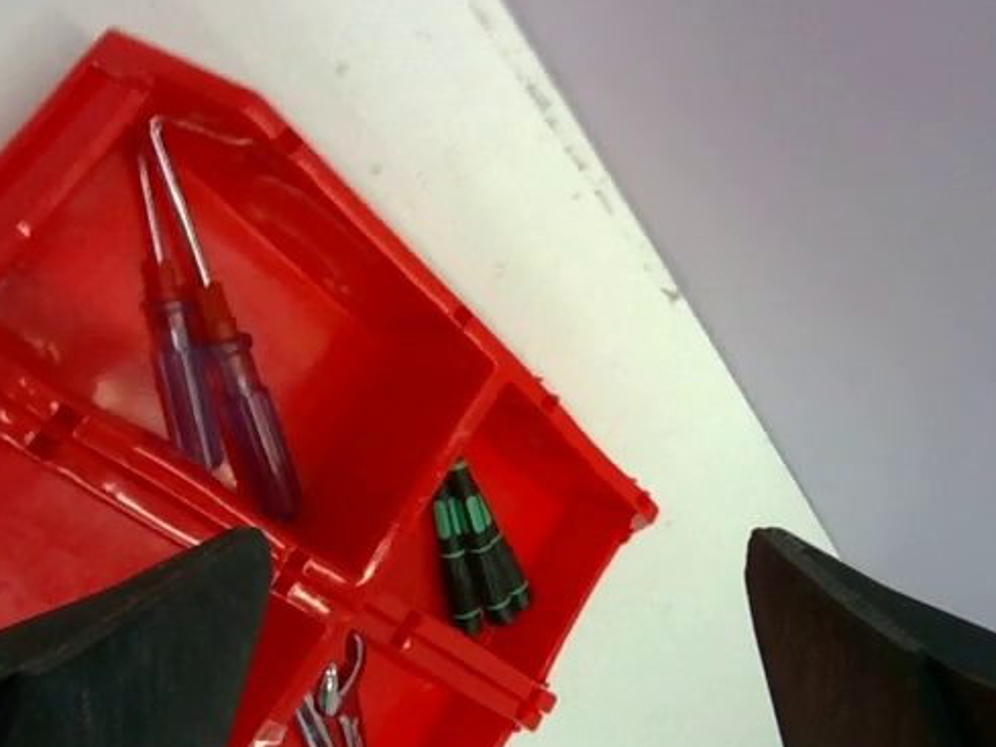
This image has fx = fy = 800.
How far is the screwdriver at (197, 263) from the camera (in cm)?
29.9
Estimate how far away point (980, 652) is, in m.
0.085
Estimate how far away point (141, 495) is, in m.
0.244
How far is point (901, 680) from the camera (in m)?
0.087
